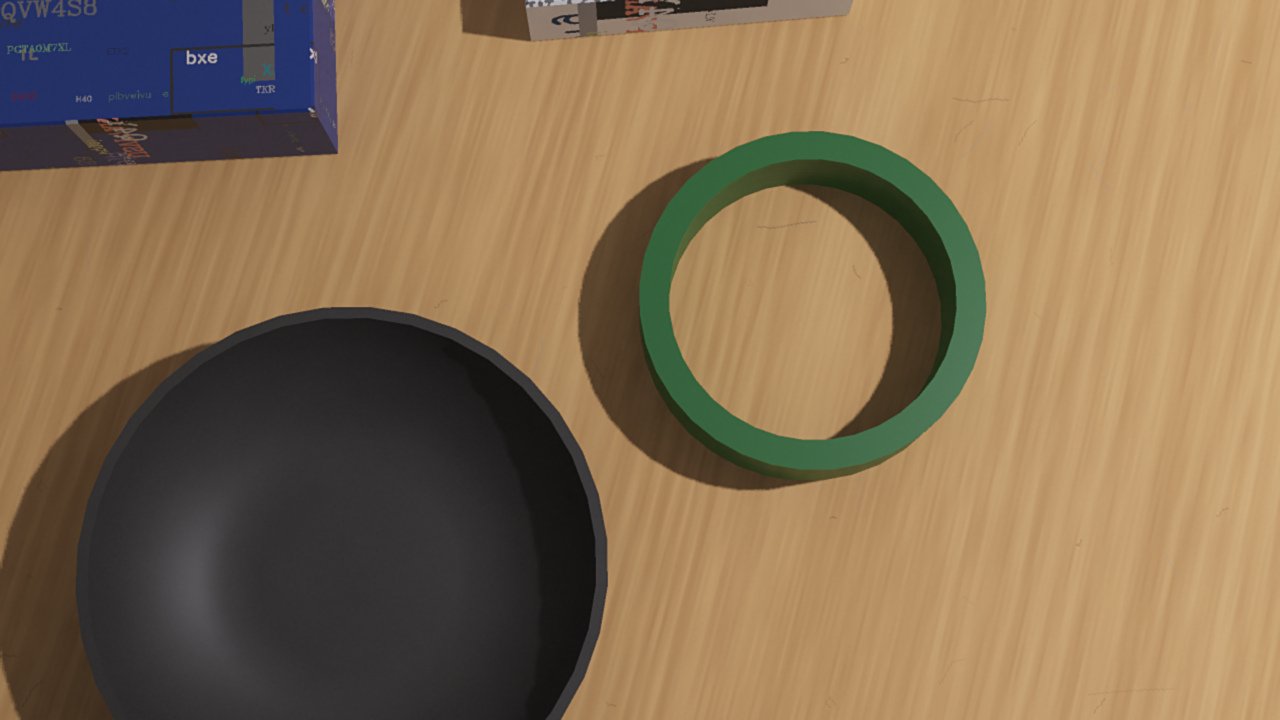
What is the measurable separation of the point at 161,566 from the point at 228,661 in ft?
0.100

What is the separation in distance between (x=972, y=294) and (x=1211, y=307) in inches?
2.95

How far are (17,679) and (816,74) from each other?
0.275m

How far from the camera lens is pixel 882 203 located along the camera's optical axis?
0.492 m

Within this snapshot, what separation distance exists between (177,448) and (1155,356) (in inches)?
10.48

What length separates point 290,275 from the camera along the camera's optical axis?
49.3cm

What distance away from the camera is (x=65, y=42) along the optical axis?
1.525 feet

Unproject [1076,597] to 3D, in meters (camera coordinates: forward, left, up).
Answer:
(0.477, -0.118, -0.064)

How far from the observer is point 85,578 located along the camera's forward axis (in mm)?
446

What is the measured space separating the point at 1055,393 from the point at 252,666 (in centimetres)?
22.9

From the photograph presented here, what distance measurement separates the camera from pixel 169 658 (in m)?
0.460

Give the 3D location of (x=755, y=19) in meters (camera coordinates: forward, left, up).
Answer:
(0.504, -0.033, 0.097)

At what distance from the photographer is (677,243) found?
0.470 m

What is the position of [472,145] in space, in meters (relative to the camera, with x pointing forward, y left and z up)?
(0.500, 0.047, 0.061)

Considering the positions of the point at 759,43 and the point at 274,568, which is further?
the point at 759,43

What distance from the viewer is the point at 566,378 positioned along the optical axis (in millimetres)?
488

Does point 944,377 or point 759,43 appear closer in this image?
point 944,377

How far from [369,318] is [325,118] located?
0.060m

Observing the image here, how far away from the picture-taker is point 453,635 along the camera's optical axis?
471 mm

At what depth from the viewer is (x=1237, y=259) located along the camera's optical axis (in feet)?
1.622
